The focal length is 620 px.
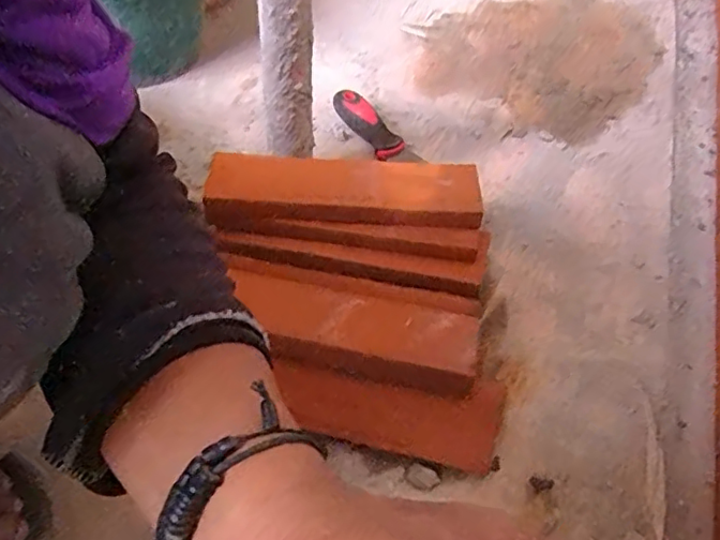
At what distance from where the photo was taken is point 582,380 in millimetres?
497

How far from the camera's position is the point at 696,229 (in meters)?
0.61

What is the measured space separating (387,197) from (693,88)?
19.93 inches

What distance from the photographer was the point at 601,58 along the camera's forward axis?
2.764 feet

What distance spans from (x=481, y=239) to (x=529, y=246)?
0.318ft

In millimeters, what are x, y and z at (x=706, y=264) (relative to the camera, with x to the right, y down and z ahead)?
(324, -6, 580)

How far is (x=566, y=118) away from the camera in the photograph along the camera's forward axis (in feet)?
2.41

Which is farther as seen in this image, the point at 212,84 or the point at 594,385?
the point at 212,84

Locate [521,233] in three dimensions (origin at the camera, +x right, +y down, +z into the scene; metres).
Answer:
(0.158, -0.036, 0.609)

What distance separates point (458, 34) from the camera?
33.99 inches

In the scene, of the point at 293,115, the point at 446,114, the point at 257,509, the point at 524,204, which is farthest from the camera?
the point at 446,114

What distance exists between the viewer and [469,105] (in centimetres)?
74.8

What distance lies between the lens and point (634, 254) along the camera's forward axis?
0.57 metres

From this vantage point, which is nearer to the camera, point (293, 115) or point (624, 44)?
point (293, 115)

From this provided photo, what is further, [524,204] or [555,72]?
[555,72]

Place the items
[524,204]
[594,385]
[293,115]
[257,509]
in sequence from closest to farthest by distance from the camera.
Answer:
[257,509] → [594,385] → [293,115] → [524,204]

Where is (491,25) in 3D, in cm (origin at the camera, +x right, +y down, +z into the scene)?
(18.6, -34.7, 88.0)

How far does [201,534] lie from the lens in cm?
16.9

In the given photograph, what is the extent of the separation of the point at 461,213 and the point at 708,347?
0.23 metres

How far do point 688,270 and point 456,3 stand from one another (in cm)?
67.6

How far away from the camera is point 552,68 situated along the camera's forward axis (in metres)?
0.79

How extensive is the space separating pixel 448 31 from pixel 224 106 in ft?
1.17

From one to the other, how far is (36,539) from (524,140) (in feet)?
1.94
